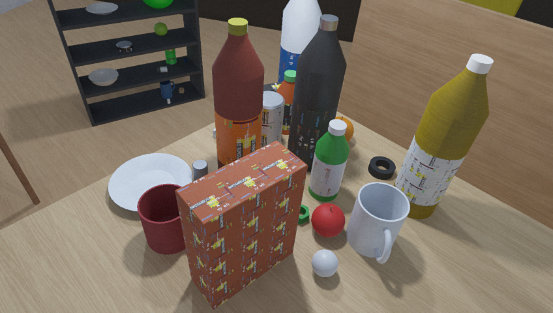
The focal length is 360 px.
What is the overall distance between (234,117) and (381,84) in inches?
28.64

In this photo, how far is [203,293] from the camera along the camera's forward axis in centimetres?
53.4

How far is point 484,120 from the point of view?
0.53 m

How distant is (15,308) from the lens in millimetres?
510

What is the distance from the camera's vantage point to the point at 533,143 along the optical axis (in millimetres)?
939

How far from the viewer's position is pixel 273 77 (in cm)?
273.0

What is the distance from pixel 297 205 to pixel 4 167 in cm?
198.2

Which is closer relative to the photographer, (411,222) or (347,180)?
(411,222)

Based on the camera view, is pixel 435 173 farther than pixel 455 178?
No

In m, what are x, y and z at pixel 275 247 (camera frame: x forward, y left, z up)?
(0.547, 0.002, -0.140)

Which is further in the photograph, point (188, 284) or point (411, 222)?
point (411, 222)

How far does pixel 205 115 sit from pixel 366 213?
1892mm

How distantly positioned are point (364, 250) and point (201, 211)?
32.6 cm

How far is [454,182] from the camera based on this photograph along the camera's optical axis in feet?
2.50

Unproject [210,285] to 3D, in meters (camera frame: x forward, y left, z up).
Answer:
(0.479, 0.089, -0.174)

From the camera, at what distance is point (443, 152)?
569 mm

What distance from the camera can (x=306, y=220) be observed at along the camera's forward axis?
0.66 metres

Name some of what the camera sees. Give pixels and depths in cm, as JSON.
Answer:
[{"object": "bottle", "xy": [445, 137], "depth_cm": 55.2}, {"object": "mug", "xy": [162, 210], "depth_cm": 62.7}]
